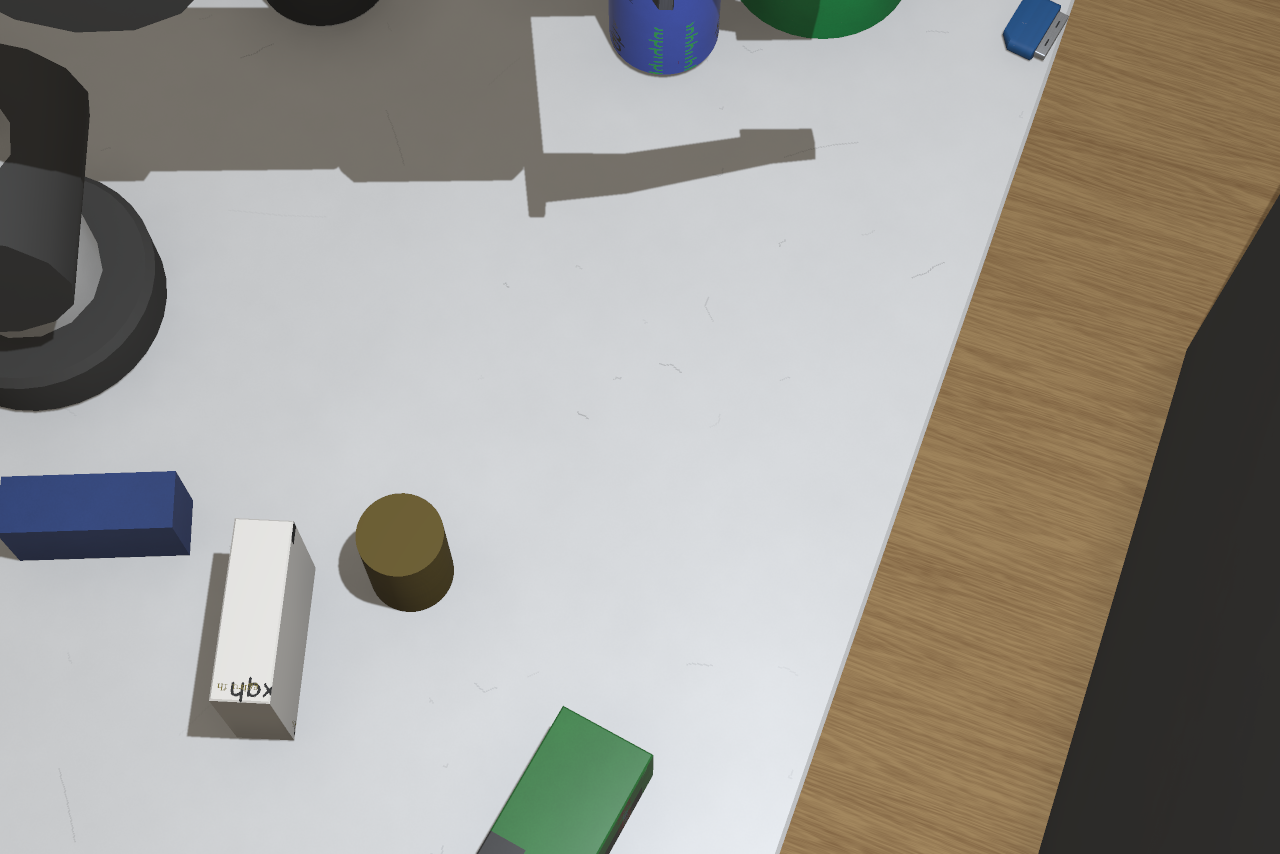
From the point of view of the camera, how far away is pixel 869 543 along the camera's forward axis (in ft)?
3.170

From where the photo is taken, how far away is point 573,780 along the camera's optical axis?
2.882ft

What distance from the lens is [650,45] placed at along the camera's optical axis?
3.417 ft

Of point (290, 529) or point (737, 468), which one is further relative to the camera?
point (737, 468)

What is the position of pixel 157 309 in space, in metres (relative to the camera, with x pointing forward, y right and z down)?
(0.999, -0.246, -0.060)

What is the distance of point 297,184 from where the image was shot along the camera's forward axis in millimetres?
1046

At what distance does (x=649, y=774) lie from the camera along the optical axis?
2.970 feet

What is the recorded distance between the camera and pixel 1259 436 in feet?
3.838

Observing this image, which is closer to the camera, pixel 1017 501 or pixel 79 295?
pixel 79 295

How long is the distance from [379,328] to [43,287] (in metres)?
0.183

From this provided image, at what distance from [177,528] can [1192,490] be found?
2.439 feet

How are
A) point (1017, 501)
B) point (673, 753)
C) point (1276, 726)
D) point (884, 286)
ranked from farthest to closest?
point (1017, 501) > point (884, 286) > point (673, 753) > point (1276, 726)

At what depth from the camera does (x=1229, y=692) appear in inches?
39.19

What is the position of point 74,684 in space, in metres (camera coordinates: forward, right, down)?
(0.939, -0.271, 0.123)

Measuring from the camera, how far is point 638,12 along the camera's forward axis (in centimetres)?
101.8

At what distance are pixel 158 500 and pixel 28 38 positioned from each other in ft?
1.017

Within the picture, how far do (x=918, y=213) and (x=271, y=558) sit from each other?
388 millimetres
